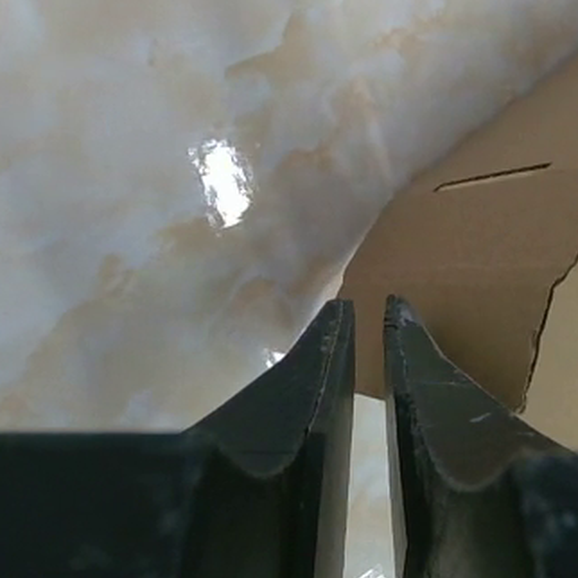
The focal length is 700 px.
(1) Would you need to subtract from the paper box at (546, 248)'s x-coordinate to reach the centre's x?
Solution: yes
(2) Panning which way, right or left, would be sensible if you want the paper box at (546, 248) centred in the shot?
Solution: right
